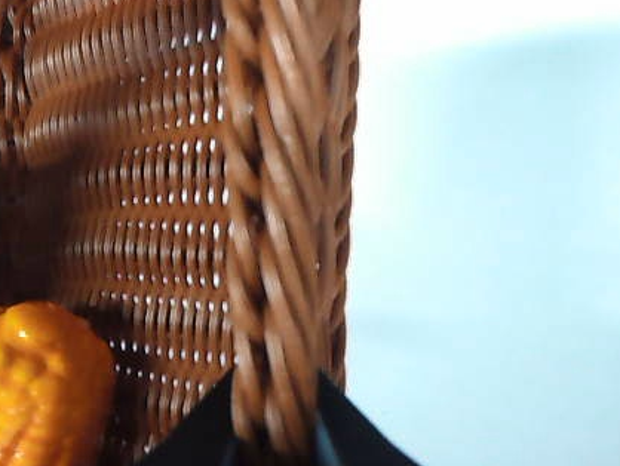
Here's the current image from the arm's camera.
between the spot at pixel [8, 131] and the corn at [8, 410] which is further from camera The spot at pixel [8, 131].
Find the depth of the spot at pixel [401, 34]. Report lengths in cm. Around 46.5 centimeters.
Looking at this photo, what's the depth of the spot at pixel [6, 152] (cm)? Around 24.2 centimeters.
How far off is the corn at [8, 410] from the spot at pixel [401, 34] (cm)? Around 37.3 centimeters.
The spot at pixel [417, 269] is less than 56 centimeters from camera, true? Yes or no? Yes.
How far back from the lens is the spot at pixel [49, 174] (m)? Around 0.232 meters.
